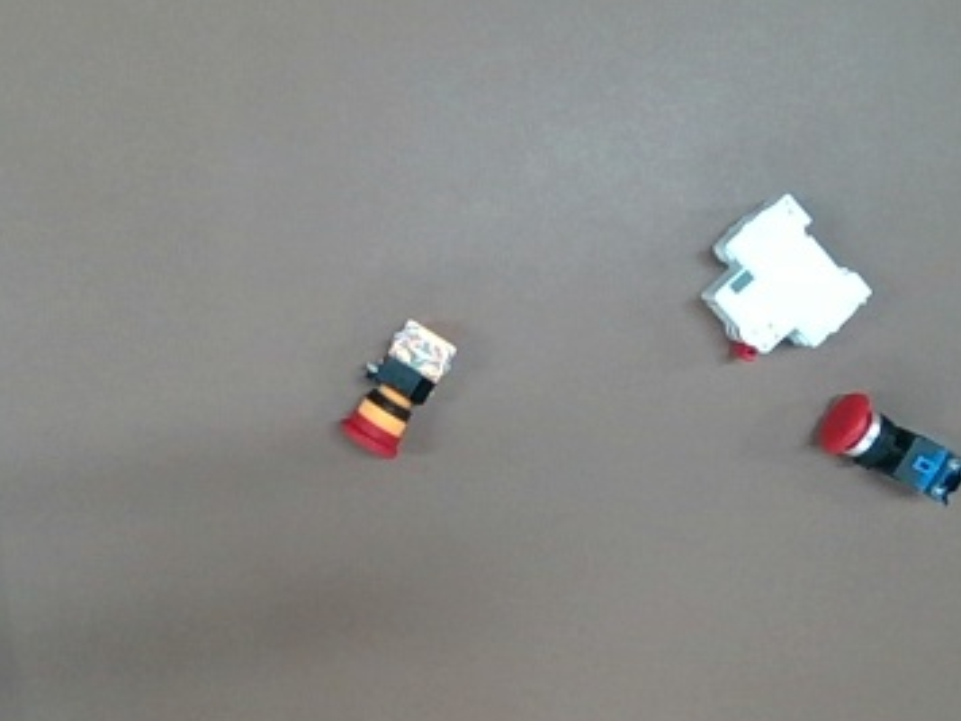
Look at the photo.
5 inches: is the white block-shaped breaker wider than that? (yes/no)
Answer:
no
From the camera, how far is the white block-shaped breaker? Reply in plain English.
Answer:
Around 22.5 inches.
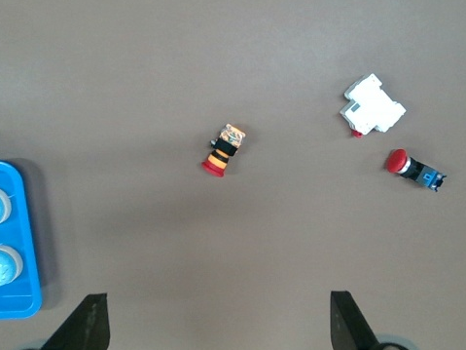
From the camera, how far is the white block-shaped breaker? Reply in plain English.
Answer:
Around 21.0 inches.
